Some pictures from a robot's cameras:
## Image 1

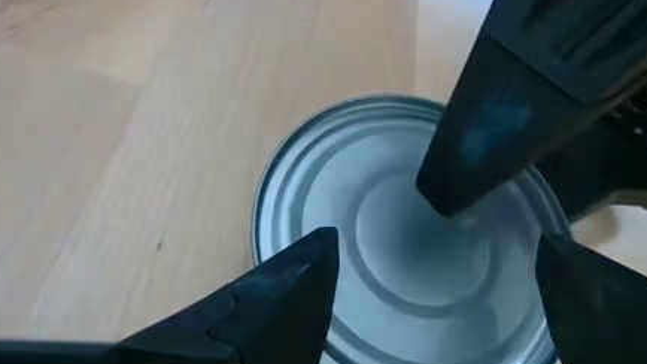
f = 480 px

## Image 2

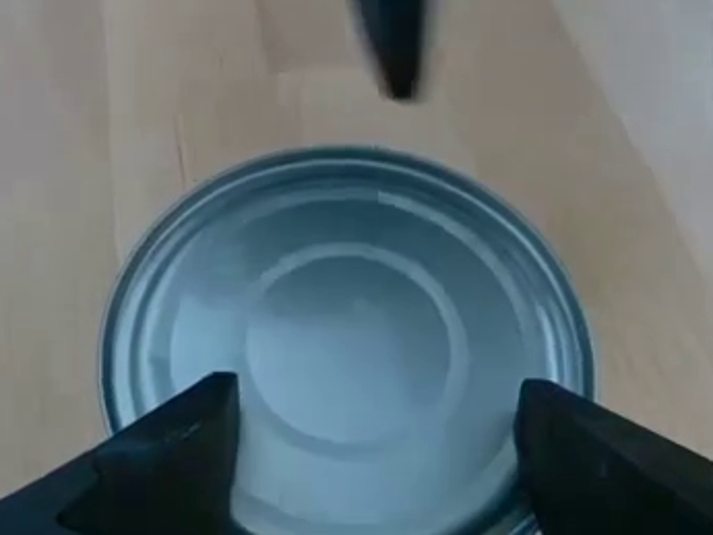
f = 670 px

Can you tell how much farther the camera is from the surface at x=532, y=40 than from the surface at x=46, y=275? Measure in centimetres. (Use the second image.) Something like 5.3 centimeters.
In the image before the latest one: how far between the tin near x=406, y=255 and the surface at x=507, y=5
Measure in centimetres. They're about 5.9 centimeters apart.
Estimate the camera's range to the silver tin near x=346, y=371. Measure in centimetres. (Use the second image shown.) 11.7 centimeters, roughly.
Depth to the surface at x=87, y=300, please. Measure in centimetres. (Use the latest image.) About 14.7 centimeters.
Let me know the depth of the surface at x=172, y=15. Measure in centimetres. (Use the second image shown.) Approximately 19.6 centimeters.
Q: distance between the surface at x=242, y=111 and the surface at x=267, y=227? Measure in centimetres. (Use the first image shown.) The distance is about 4.2 centimeters.
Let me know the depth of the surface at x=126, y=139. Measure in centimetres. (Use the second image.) Approximately 17.1 centimeters.
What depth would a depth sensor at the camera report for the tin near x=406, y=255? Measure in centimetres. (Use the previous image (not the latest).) Maybe 11.3 centimeters.
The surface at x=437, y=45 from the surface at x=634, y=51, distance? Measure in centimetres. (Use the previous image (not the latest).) Straight line: 9.9 centimeters.
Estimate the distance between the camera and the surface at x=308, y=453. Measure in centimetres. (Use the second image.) Roughly 10.9 centimeters from the viewpoint.
